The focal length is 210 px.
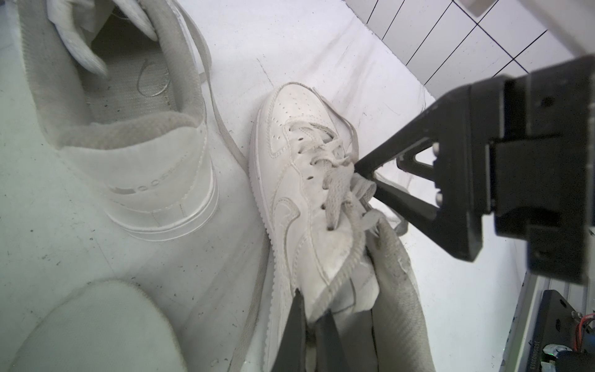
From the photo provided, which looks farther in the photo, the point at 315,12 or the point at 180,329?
the point at 315,12

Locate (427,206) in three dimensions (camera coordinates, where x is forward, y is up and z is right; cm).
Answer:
(11.2, -1.0, 6.5)

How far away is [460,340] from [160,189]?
294mm

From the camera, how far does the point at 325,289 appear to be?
0.071 metres

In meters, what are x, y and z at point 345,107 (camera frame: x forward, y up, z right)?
(0.295, 0.105, 0.056)

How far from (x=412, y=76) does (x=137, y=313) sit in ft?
1.584

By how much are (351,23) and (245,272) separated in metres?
0.437

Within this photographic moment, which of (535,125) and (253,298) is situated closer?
(535,125)

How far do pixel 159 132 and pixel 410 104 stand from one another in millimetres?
369

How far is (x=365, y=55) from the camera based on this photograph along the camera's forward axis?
365mm

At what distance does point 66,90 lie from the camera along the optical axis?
0.104 metres

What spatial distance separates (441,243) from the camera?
0.332 ft

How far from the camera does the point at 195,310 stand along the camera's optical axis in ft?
0.502

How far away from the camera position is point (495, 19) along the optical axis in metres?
0.345

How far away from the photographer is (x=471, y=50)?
0.383 meters

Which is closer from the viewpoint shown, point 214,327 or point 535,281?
point 214,327

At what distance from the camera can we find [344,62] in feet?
1.101
